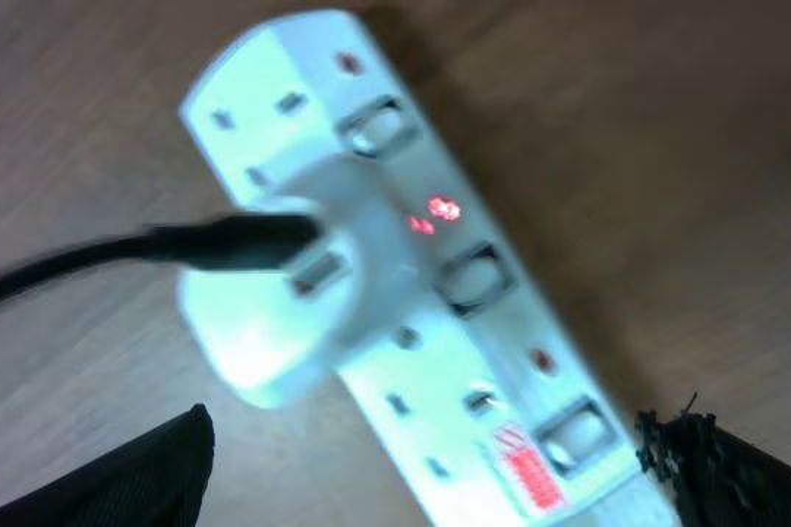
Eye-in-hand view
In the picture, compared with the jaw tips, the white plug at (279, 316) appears higher.
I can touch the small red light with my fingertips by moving 0.1 centimetres to the right, 2.5 centimetres up and 6.4 centimetres forward.
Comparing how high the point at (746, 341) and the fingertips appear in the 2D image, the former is higher.
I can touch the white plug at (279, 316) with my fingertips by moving 4.1 centimetres to the left, 0.9 centimetres up and 3.1 centimetres forward.
